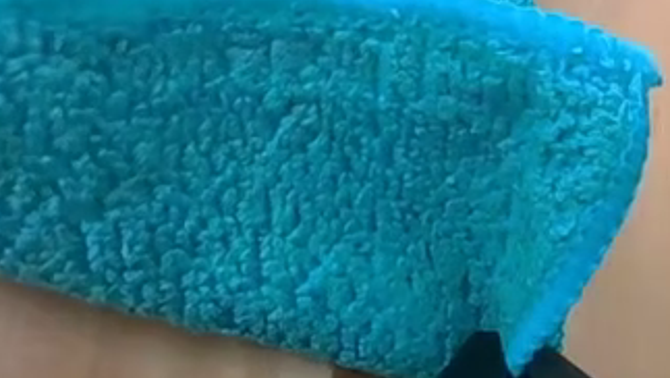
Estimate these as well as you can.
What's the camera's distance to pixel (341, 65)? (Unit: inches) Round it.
About 4 in
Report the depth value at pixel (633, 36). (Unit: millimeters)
About 139 mm
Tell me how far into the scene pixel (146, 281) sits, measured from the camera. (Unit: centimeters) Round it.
About 10 cm
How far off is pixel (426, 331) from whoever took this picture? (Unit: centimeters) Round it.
About 10 cm
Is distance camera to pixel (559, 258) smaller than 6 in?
Yes
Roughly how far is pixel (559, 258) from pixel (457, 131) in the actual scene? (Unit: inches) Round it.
About 1 in
